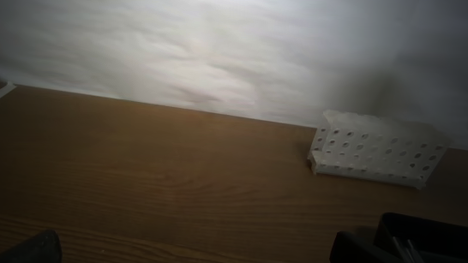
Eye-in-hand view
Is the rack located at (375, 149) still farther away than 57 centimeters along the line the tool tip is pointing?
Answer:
No
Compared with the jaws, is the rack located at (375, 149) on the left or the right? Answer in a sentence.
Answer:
For the rack located at (375, 149), it's right.
